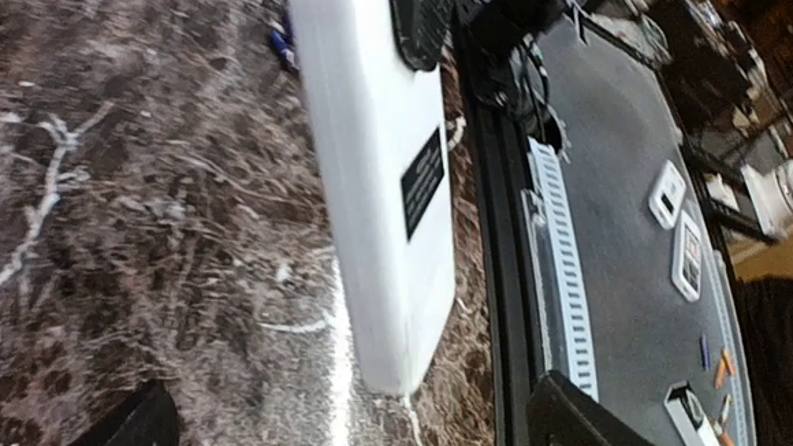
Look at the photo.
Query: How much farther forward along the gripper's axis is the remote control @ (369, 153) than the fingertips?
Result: Close to 2.5 cm.
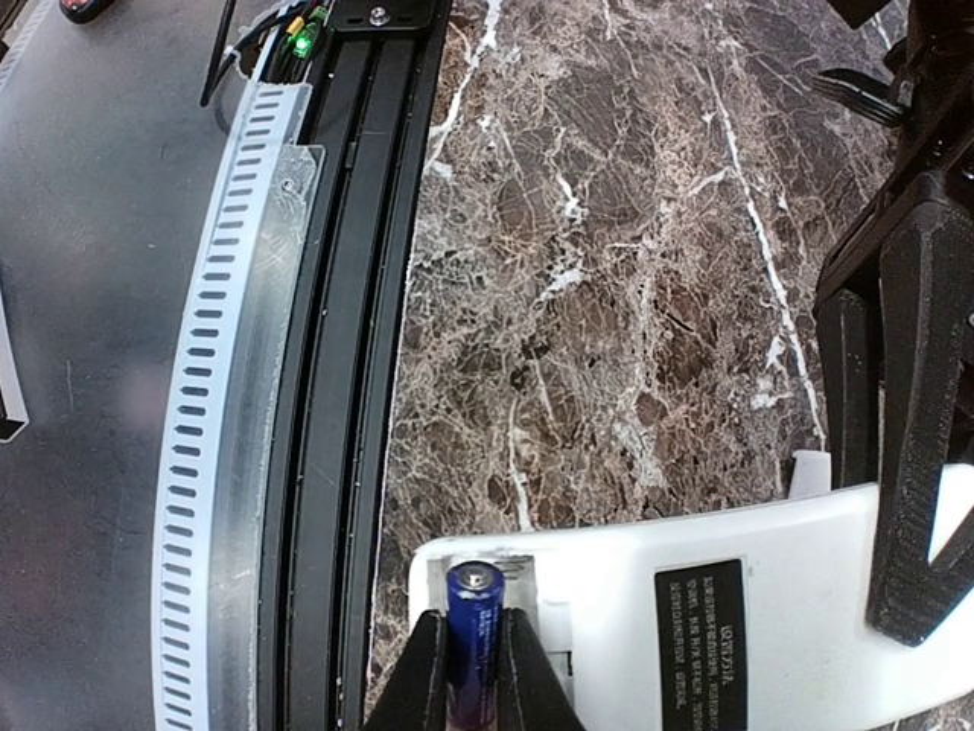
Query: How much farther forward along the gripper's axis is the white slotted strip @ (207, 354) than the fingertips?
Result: Close to 17.4 cm.
